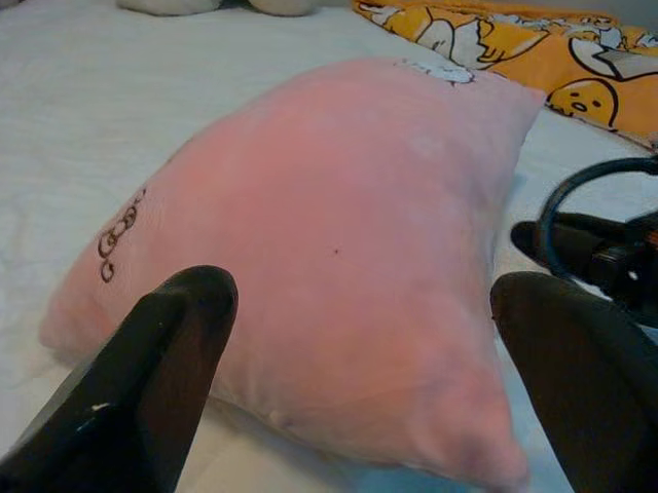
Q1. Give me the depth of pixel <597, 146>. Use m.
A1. 0.568

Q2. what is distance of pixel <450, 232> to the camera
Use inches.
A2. 8.7

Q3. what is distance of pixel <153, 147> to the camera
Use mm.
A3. 478

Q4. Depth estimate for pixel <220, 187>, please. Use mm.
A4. 217

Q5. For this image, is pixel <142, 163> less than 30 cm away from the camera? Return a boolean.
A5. False

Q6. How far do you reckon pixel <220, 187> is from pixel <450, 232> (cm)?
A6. 12.3

